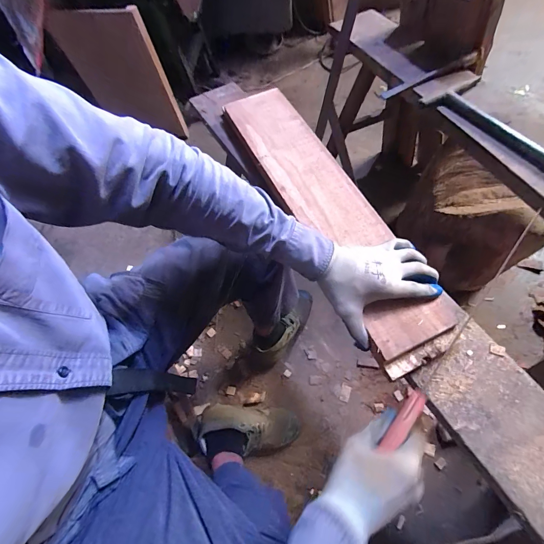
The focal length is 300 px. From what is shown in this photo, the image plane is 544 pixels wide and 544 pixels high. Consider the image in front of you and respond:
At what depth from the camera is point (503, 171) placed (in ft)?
1.91

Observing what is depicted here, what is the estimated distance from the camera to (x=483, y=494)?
0.68m

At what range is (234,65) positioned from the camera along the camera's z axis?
1564 millimetres

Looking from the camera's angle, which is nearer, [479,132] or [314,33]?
[479,132]

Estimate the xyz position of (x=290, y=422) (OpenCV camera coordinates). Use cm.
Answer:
(4.6, 38.1, 76.9)

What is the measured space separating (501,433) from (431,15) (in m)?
0.92

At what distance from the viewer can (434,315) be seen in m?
0.42

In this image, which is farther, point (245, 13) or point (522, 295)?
point (245, 13)

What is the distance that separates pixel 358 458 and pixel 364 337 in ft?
0.47

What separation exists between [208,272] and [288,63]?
1515 mm

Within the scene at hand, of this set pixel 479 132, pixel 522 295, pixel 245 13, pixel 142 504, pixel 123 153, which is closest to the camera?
pixel 123 153

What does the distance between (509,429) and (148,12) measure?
1.47 meters

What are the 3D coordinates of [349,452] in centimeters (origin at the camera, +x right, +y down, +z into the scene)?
(8.8, 20.3, 34.1)

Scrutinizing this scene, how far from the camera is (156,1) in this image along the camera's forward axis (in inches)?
40.49

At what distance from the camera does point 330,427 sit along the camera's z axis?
0.81 m

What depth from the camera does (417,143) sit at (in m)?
1.15

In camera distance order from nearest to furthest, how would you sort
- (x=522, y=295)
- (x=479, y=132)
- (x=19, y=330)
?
(x=19, y=330)
(x=479, y=132)
(x=522, y=295)

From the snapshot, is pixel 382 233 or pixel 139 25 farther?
pixel 139 25

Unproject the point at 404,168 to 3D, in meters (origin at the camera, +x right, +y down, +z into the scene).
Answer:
(0.534, -0.419, 1.223)

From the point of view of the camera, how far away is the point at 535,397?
0.39m

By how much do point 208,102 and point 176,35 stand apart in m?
0.66

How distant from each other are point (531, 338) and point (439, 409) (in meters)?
0.72

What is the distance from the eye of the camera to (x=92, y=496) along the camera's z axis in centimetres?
38.0
